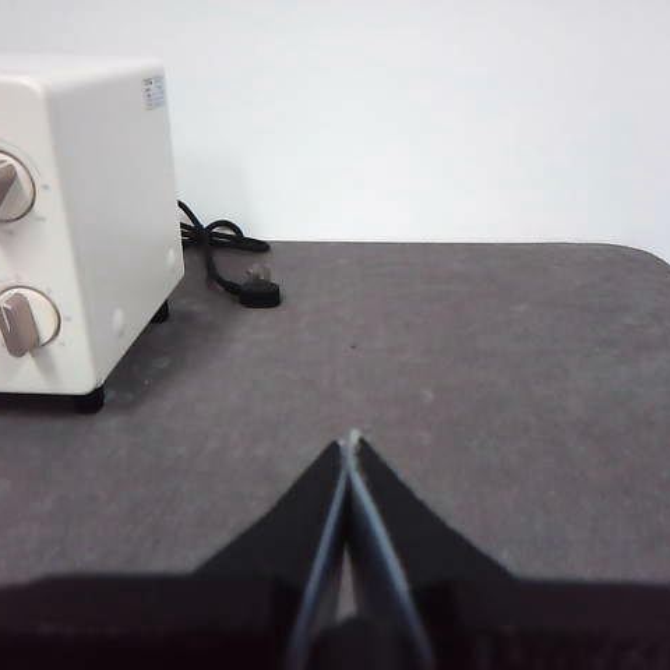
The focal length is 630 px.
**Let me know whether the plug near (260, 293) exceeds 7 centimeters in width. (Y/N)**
N

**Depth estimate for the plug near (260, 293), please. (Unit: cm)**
57.3 centimeters

